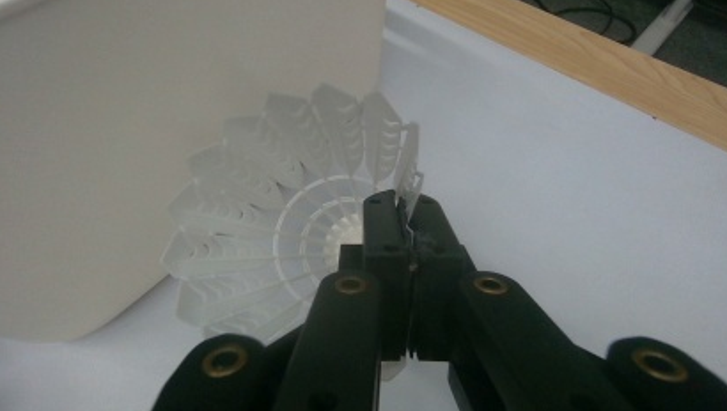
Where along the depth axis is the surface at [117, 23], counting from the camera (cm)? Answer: 10cm
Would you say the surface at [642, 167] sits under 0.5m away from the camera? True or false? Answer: true
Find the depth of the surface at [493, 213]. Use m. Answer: 0.23m
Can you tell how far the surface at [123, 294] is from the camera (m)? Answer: 0.18m
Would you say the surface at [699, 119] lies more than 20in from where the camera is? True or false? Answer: false
